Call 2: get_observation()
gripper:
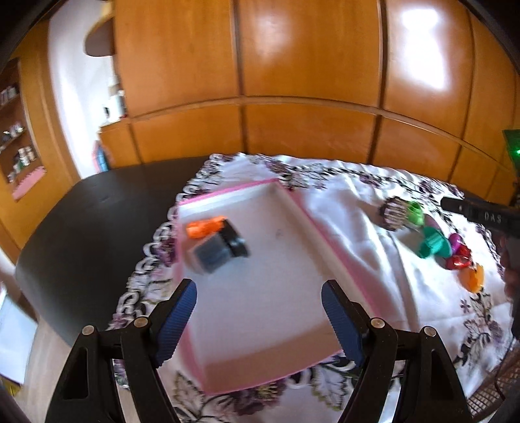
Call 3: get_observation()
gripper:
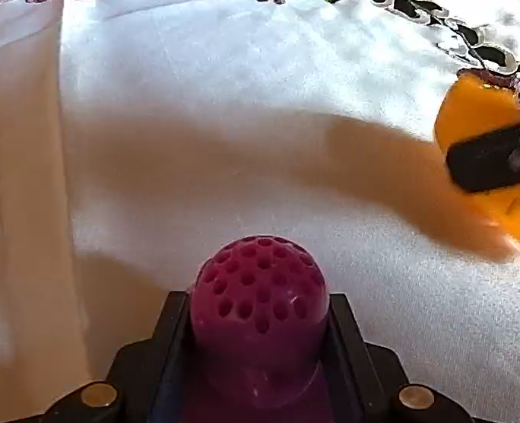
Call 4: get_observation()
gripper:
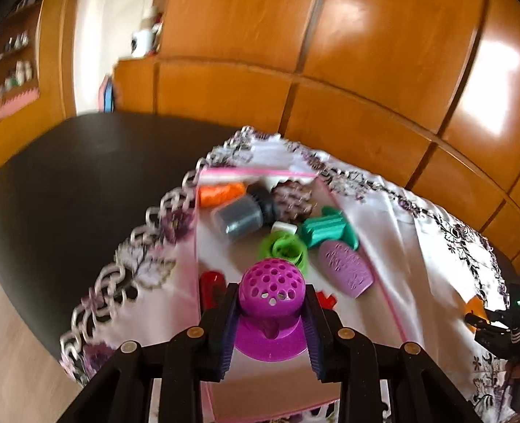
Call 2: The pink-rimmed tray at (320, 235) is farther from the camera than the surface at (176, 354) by 8 cm.
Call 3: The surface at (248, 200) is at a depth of 16 cm.
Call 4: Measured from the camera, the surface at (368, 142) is 49 cm away.
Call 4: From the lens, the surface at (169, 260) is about 22 cm away.
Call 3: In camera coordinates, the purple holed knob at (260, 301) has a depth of 10 cm.
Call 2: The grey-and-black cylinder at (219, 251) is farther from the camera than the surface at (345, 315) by 15 cm.
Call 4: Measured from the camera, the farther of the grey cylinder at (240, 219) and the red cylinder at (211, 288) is the grey cylinder.
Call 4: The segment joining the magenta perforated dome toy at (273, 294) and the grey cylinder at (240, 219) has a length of 15 cm.
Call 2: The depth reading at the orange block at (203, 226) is 29 cm.
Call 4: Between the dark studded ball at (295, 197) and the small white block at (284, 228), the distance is 4 cm.
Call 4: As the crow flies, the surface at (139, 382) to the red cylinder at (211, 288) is 14 cm.
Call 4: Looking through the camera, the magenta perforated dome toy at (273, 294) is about 9 cm away.
